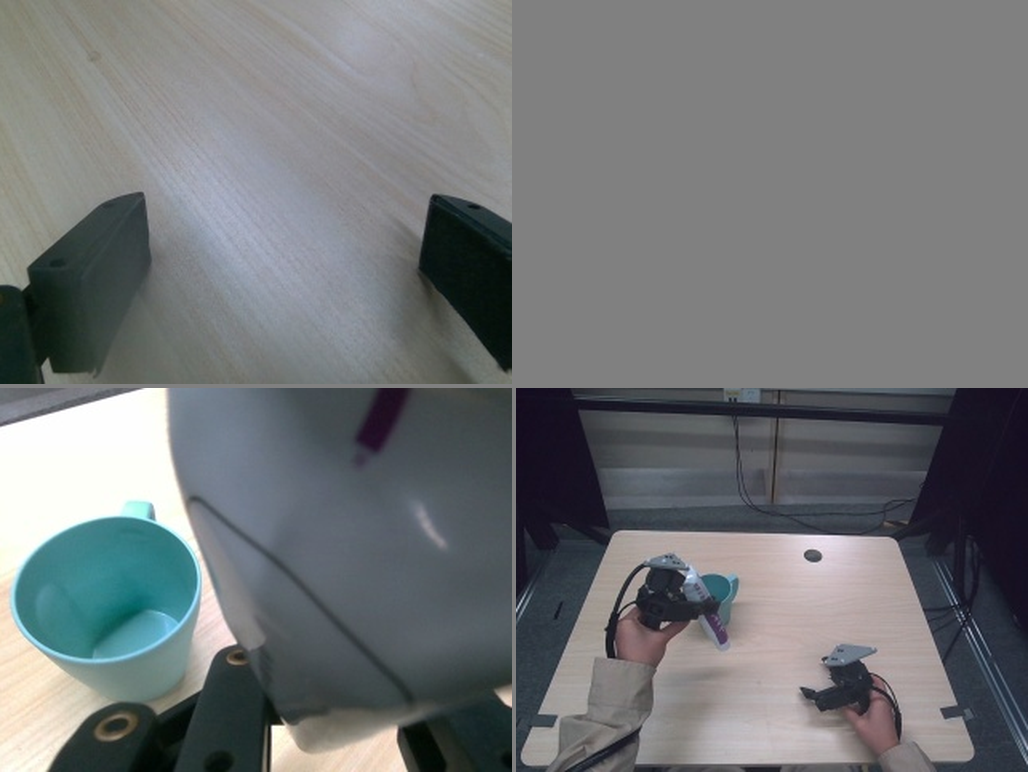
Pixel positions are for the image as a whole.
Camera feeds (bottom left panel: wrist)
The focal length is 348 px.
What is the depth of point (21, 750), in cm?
20.7
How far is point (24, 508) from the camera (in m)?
0.303
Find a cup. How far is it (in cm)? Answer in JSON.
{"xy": [108, 604], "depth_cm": 23.8}
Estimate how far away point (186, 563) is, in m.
0.202
